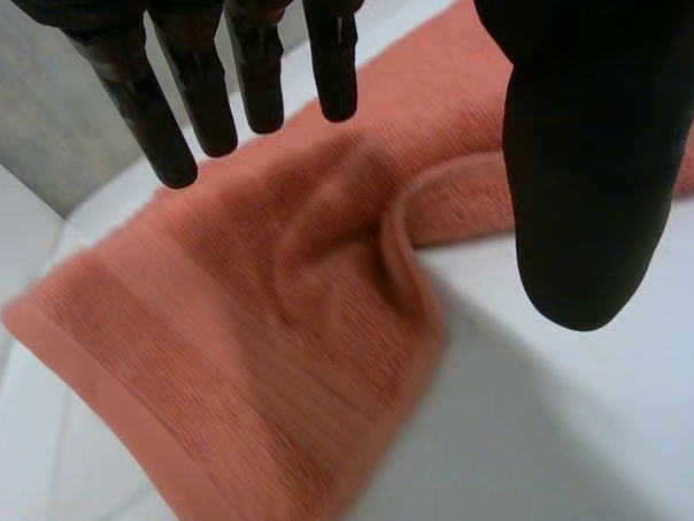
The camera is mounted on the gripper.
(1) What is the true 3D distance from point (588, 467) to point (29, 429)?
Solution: 0.292 meters.
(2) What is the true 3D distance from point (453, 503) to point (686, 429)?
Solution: 0.070 meters.
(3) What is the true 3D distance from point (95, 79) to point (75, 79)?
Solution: 0.024 meters.
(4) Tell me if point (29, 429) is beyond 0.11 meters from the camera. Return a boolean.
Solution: True
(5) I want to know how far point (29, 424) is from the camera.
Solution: 0.264 meters.
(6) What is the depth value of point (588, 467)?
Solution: 0.132 meters.
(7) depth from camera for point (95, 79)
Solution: 0.568 meters.
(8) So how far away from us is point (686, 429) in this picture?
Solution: 0.129 meters.
